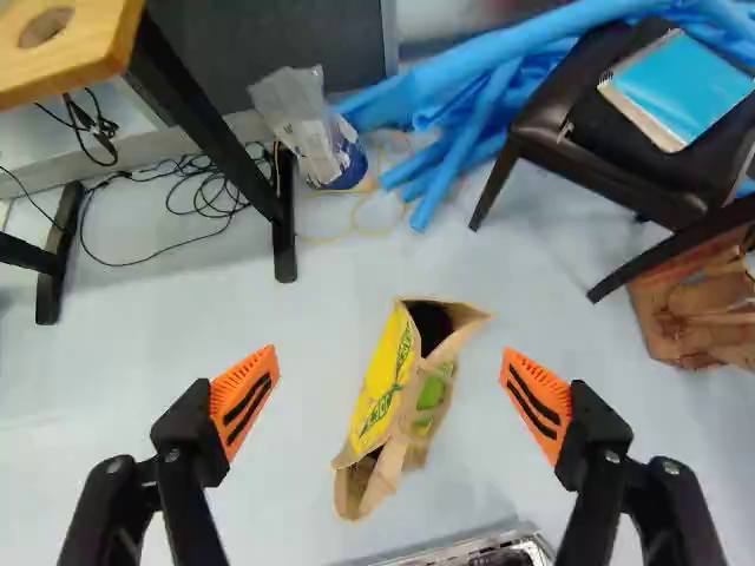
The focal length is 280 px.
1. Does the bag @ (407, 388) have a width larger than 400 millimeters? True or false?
false
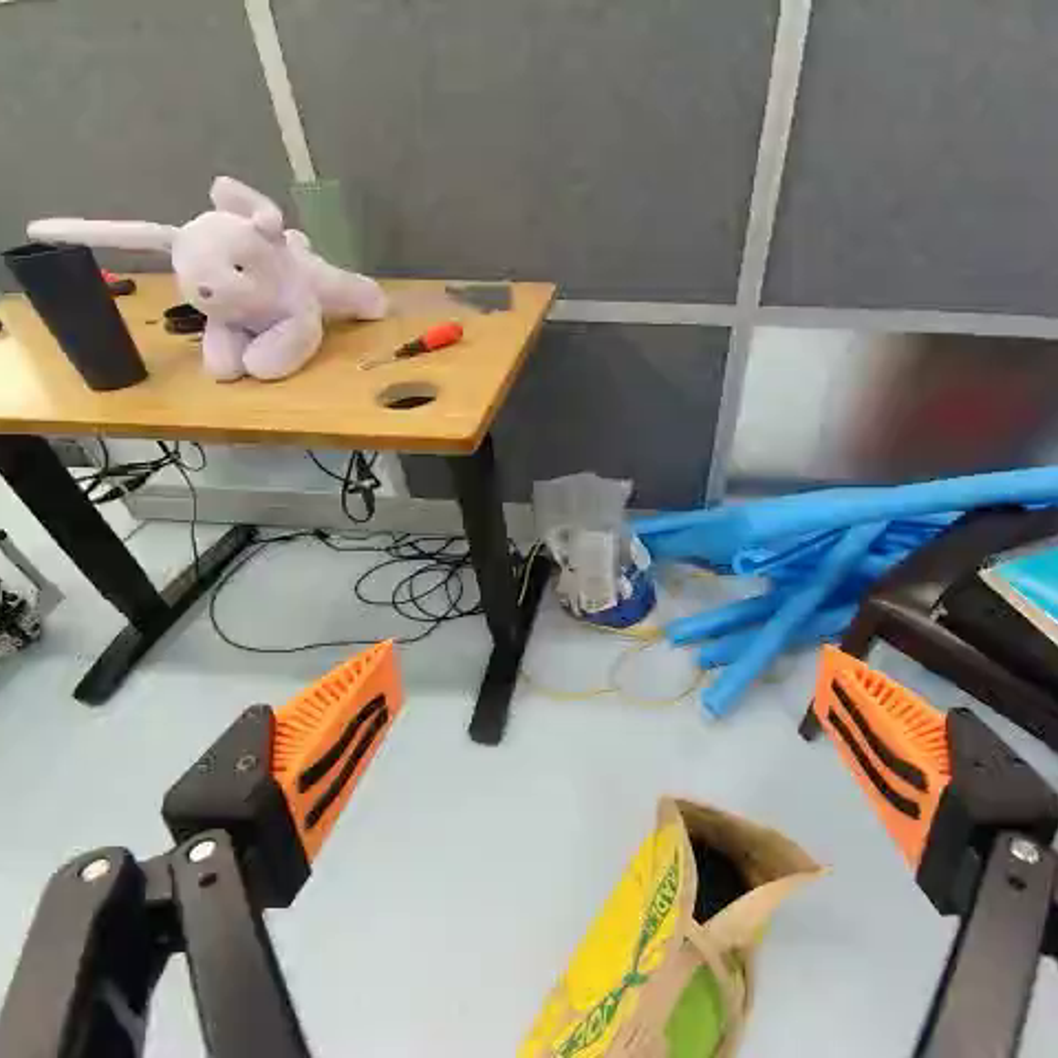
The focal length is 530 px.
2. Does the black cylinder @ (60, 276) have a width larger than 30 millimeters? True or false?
true
